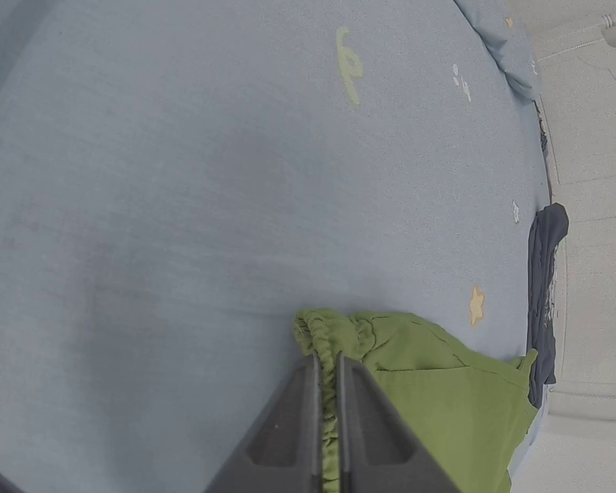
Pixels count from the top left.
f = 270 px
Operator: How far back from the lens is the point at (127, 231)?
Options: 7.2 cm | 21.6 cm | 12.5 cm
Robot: 7.2 cm
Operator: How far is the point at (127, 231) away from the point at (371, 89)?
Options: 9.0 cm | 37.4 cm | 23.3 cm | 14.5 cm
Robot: 14.5 cm
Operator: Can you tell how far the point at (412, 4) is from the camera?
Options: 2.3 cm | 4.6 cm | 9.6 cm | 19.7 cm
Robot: 19.7 cm
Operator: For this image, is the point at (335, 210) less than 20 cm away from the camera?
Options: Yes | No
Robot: Yes
